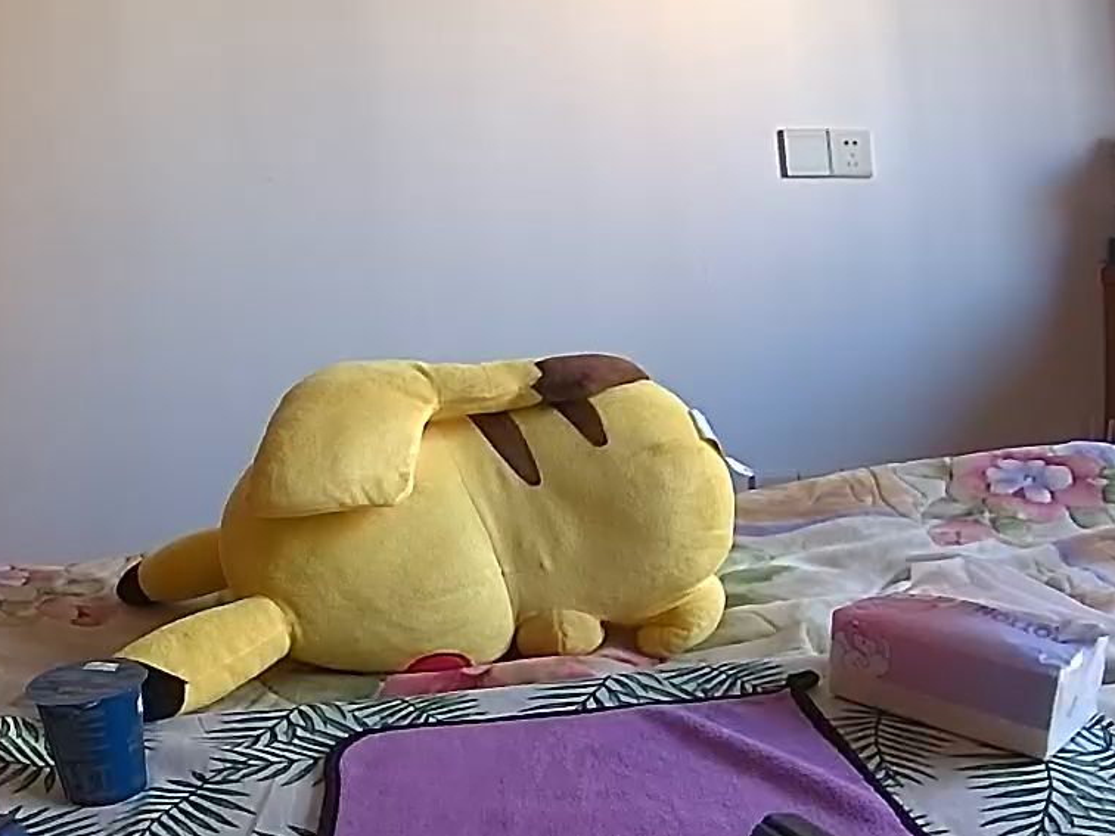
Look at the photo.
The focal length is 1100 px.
### Compared with the yellow plush toy, is the blue cup the object that calls for a narrower grip from the robot hand?
yes

### In which direction, rightward or leftward from the camera, would a sideways sweep of the blue cup bring it into contact with the tissue pack?
rightward

### Quick one: tapping the yellow plush toy to move it nearer the blue cup. left or right side, as seen in the image?
right

### Cropping away the half of the image without the tissue pack, which half would be kept, left or right?
right

